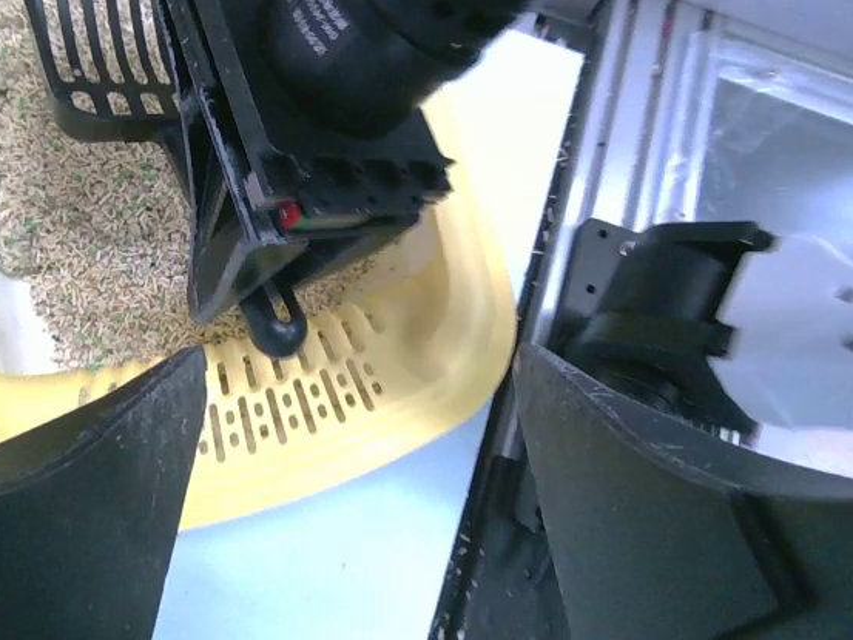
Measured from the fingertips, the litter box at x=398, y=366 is 0.12 m away.
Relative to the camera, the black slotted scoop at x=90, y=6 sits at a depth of 0.26 m.
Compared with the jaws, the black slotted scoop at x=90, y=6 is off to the left.
